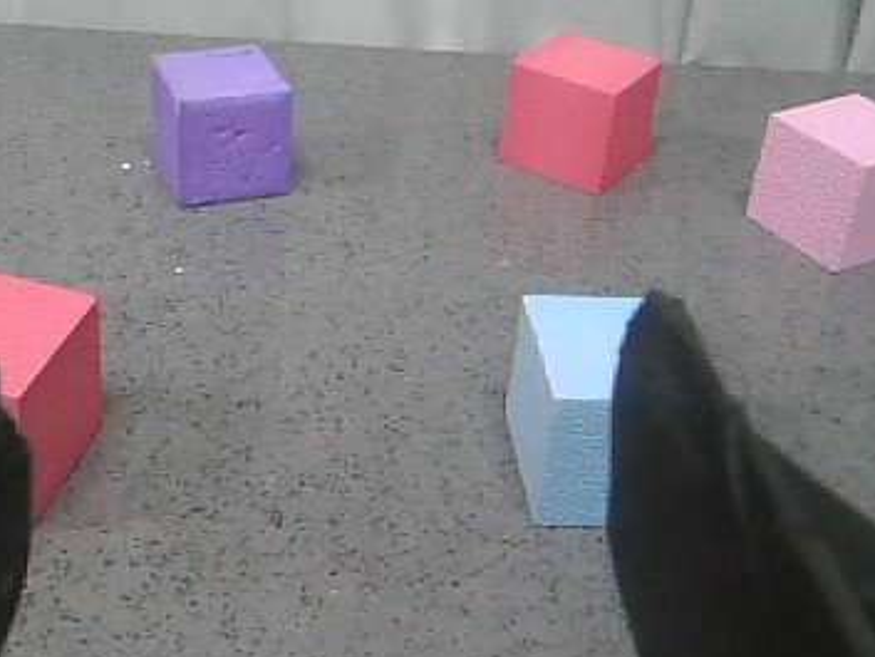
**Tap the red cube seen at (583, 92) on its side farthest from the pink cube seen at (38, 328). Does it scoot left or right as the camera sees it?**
left

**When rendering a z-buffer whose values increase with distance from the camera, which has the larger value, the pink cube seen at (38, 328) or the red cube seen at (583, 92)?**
the red cube

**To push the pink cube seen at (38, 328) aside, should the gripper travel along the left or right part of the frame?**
left

